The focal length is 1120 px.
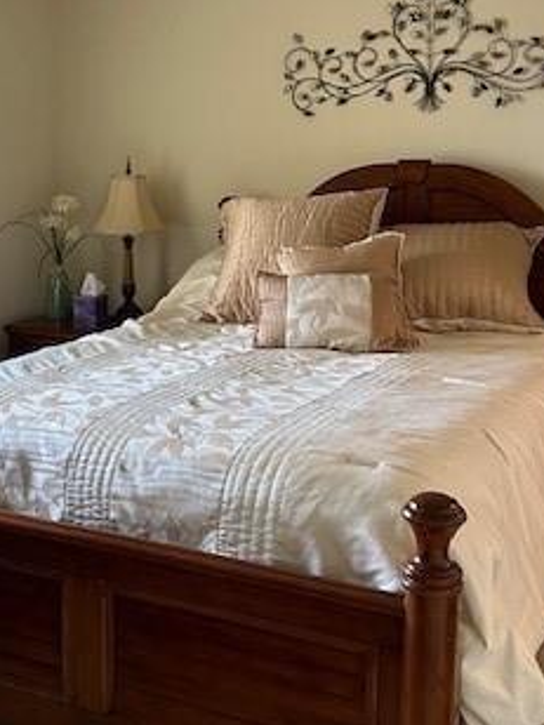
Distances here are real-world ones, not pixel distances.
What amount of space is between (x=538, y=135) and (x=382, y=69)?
61cm

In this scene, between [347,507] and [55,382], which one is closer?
[347,507]

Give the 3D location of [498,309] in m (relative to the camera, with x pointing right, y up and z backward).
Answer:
(0.71, 0.17, -3.64)

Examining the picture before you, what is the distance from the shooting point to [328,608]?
6.96 ft

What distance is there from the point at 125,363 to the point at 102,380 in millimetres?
232

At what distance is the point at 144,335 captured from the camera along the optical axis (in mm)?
3604

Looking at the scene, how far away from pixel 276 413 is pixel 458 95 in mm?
1878

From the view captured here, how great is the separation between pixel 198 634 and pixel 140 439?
0.43 meters

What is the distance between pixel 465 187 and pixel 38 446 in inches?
81.4

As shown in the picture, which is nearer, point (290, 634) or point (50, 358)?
point (290, 634)

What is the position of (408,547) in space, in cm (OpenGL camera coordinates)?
(25, -34, -212)

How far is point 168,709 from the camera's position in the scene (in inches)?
91.9

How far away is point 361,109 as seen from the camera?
13.7 ft

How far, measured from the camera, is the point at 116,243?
185 inches

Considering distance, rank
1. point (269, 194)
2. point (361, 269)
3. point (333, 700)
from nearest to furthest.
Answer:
point (333, 700) → point (361, 269) → point (269, 194)

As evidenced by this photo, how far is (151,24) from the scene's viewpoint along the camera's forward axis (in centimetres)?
447

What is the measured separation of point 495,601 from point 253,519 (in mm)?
477

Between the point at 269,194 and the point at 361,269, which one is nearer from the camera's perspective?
the point at 361,269

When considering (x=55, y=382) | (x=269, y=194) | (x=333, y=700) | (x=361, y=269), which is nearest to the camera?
(x=333, y=700)

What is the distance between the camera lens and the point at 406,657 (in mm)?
2046

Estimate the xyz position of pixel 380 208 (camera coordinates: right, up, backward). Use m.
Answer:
(0.37, 0.54, -3.90)

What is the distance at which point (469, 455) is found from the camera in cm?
241

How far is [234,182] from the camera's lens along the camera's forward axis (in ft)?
14.6
